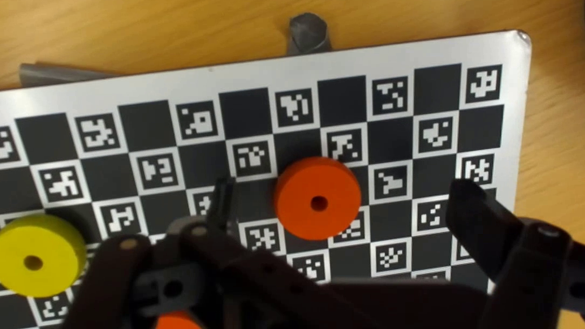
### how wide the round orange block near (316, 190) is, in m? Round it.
Approximately 0.04m

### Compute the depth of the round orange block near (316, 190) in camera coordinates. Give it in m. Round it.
Approximately 0.16m

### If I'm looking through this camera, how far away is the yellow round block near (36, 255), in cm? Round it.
Approximately 16cm

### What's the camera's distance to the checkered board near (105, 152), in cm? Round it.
Approximately 16cm

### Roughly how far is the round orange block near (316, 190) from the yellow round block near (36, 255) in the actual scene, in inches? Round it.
Approximately 5in

